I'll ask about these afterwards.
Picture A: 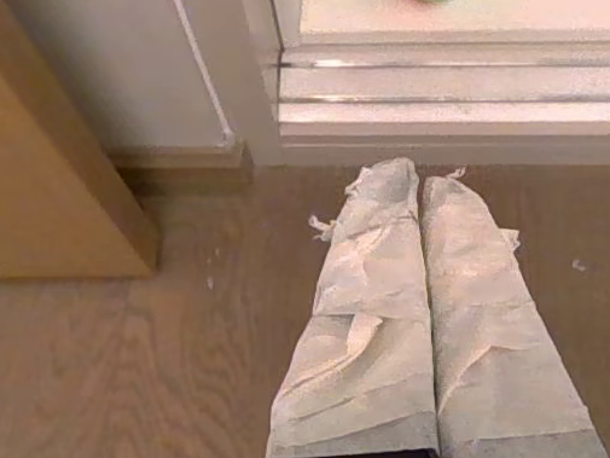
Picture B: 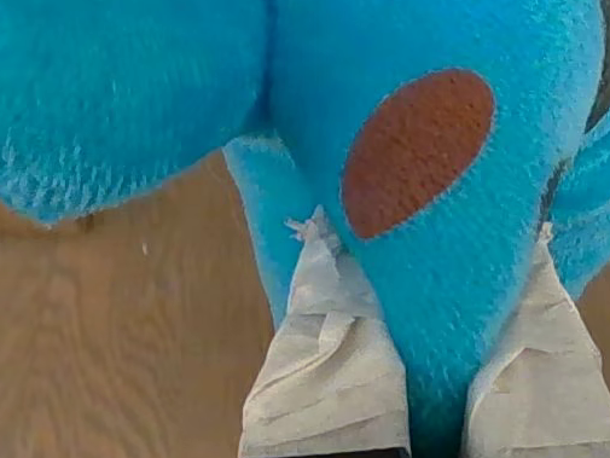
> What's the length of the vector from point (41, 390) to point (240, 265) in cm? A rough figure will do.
Around 20 centimetres.
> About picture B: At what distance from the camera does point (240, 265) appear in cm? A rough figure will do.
Around 73 centimetres.
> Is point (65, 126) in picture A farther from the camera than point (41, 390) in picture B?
No.
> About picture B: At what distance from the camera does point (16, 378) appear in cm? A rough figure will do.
Around 69 centimetres.
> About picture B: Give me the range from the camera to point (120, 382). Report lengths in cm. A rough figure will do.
Around 69 centimetres.
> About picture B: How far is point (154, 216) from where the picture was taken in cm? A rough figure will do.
Around 74 centimetres.
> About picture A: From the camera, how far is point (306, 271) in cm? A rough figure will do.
Around 77 centimetres.
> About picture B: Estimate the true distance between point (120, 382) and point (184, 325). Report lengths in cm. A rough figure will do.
Around 7 centimetres.
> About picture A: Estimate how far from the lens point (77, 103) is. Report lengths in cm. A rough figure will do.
Around 69 centimetres.
